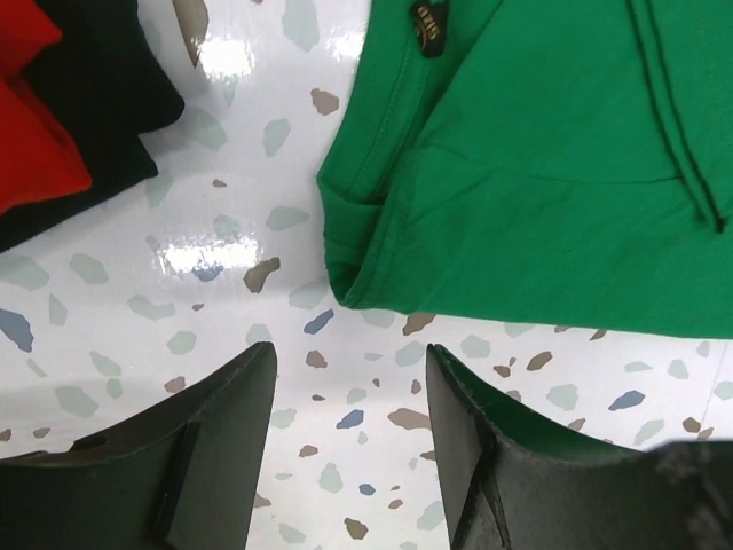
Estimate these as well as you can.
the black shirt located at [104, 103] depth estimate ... 12.6 cm
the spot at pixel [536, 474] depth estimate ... 5.3 cm
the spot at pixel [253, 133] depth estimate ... 17.0 cm
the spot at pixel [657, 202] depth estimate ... 19.2 cm
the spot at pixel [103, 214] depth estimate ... 17.6 cm
